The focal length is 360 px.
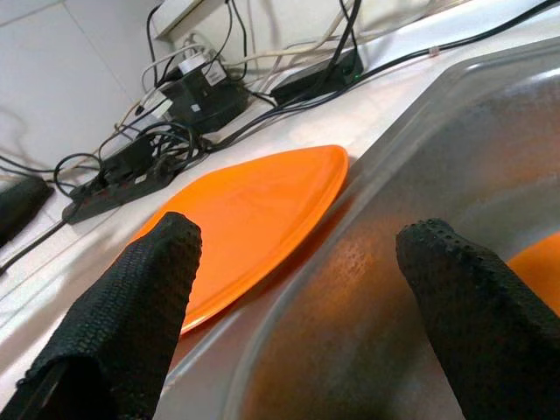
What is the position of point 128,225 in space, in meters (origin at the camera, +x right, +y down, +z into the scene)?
(-0.195, 0.025, 0.444)

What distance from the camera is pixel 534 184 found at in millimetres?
266

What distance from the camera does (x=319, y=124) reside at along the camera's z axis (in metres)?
0.39

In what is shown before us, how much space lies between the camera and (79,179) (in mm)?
702

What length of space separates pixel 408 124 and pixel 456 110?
0.04 m

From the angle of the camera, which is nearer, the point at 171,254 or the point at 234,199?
the point at 171,254

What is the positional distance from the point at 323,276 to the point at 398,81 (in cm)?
26.2

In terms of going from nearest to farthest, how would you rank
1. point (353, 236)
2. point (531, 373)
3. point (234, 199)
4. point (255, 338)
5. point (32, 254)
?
point (531, 373) < point (255, 338) < point (353, 236) < point (234, 199) < point (32, 254)

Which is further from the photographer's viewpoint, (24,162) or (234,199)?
(24,162)

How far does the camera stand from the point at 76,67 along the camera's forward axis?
0.68 m

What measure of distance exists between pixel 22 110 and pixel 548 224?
0.81 metres

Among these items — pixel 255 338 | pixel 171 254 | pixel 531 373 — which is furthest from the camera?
pixel 255 338

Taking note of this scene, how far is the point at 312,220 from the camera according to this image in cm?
20.6

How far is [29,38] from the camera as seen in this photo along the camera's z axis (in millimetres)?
639

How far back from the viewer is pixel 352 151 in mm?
291

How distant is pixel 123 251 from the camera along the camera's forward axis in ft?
0.26

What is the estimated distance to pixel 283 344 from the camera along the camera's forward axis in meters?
0.18

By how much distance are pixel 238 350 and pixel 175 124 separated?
1.429 feet

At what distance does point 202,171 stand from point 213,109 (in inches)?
7.83

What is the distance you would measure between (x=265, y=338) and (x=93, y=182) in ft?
1.67

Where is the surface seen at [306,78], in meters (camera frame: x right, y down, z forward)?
(0.036, -0.175, 0.477)

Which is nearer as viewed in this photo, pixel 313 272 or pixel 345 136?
pixel 313 272

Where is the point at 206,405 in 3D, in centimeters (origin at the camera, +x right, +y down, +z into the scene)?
(-3.1, 8.3, 14.4)
